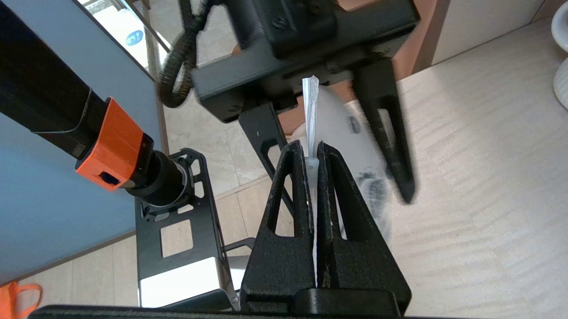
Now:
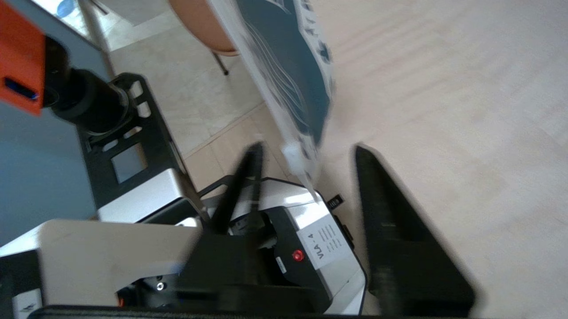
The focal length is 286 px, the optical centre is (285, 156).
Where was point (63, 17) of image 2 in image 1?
[129, 46]
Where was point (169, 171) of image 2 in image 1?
[214, 260]
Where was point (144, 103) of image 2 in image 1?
[200, 183]
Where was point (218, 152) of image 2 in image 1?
[244, 203]
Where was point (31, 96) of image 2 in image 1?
[114, 182]
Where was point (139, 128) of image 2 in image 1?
[191, 207]
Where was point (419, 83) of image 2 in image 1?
[473, 297]
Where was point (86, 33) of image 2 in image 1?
[147, 65]
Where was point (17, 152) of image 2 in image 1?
[68, 180]
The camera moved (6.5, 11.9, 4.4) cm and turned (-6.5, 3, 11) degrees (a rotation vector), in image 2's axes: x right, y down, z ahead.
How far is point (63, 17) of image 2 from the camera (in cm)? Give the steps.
Match in image 1: (129, 46)
Lens distortion: small
Corrected for the turn = (129, 46) rotated by (6.5, -3, -11) degrees = (78, 39)
Shift in y = 39 - 17 = 22 px
Pixels from centre = 39 - 156 = -117 px
Depth = (focal length * move down - pixels from centre * move ahead) / shift = (286 * 11.9 - (-117) * 4.4) / 22 = (3403.4 - (-514.8)) / 22 = 3918.2 / 22 = 178.1 cm
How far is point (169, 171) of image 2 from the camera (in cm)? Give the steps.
Match in image 1: (214, 260)
Lens distortion: small
Corrected for the turn = (214, 260) rotated by (6.5, -3, -11) degrees = (219, 238)
Shift in y = 238 - 171 = 67 px
Pixels from centre = 238 - 156 = 82 px
Depth = (focal length * move down - pixels from centre * move ahead) / shift = (286 * 11.9 - 82 * 4.4) / 67 = (3403.4 - 360.8) / 67 = 3042.6 / 67 = 45.4 cm
